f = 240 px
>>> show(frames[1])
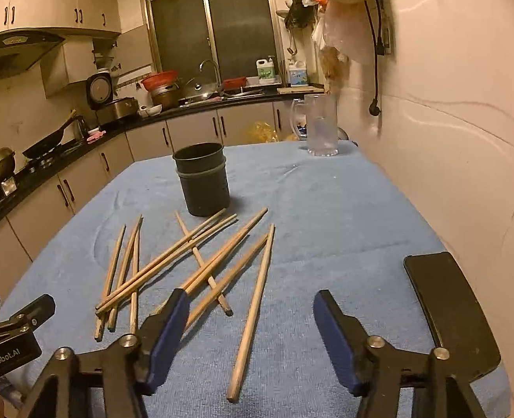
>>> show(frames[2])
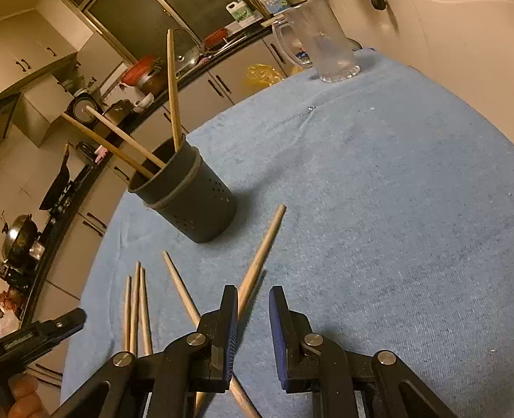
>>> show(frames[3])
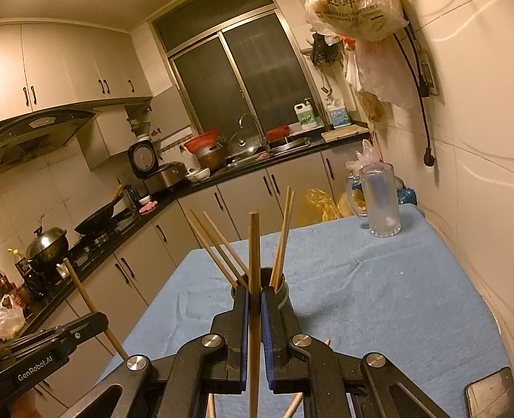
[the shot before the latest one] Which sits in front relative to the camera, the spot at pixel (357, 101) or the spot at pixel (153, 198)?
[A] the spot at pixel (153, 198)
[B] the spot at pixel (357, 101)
A
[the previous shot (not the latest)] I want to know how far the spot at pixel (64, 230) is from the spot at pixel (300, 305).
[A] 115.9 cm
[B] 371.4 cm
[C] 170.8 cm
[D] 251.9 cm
A
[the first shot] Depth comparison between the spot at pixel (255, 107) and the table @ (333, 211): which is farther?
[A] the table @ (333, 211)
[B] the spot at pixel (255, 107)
B
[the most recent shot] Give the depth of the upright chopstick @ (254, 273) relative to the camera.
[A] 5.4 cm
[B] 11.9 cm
B
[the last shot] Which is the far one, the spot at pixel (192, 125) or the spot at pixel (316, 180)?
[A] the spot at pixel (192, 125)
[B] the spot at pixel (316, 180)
A
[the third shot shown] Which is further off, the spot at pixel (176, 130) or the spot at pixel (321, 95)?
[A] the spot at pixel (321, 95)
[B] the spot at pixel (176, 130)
B
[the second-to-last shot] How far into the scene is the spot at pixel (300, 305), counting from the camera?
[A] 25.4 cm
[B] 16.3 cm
B
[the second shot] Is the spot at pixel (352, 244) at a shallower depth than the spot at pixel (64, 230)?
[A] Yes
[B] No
A
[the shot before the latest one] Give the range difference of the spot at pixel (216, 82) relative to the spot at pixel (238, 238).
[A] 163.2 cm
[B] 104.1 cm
B
